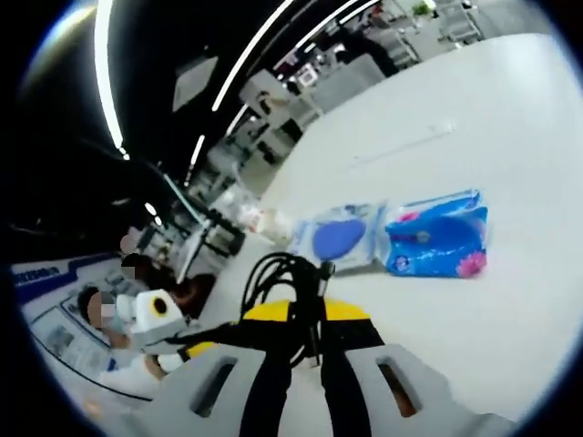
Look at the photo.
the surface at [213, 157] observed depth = 4292 mm
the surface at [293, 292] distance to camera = 327 mm
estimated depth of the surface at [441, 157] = 249 mm
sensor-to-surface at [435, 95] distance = 339 mm
